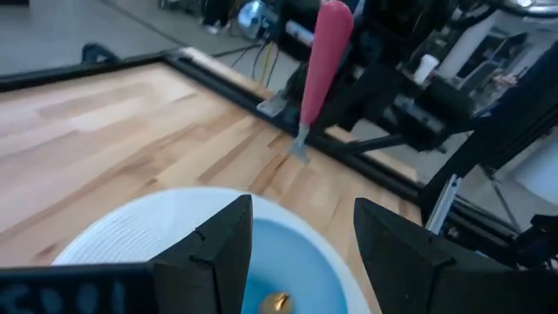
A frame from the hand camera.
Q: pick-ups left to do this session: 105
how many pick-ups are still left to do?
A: 105 pick-ups
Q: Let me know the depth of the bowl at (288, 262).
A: 343 millimetres.
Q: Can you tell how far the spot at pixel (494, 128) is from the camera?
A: 505 millimetres.
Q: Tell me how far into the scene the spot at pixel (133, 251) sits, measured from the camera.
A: 318 millimetres.
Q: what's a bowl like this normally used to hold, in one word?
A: food
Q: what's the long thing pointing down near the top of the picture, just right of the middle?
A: it's a pinkish-red handle with a thin, pale tip.
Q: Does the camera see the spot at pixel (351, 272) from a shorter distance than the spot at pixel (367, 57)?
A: No.
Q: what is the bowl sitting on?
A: a wooden table
